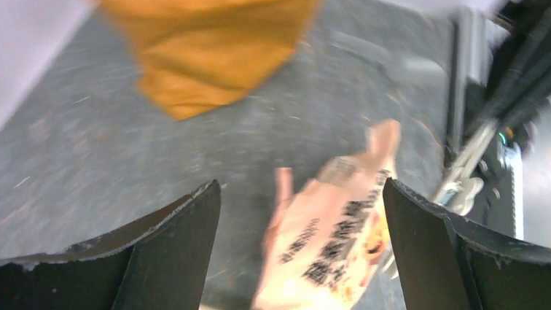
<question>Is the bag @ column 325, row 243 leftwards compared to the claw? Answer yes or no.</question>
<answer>no</answer>
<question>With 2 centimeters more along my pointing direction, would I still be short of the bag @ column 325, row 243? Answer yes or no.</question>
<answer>yes</answer>
